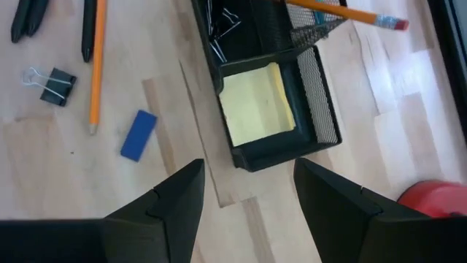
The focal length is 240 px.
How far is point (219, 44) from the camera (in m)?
0.258
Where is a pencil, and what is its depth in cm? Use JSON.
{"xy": [95, 109], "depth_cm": 23.3}
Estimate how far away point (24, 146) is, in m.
0.224
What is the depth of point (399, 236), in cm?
4.9
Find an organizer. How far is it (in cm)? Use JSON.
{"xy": [278, 33], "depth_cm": 26.7}
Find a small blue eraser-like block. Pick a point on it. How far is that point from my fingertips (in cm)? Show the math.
Where the fingertips would meet: pixel (255, 171), depth ≈ 10.9 cm
Small blue eraser-like block: pixel (143, 125), depth ≈ 24.0 cm
Forward = object depth − fingertip depth = 24.0 − 10.9 = 13.1 cm
Right of the fingertips ≈ -10.1 cm
Down from the fingertips ≈ -2.5 cm
Total distance = √(forward² + right² + down²) = √(13.1² + (-10.1)² + (-2.5)²) = 16.7 cm
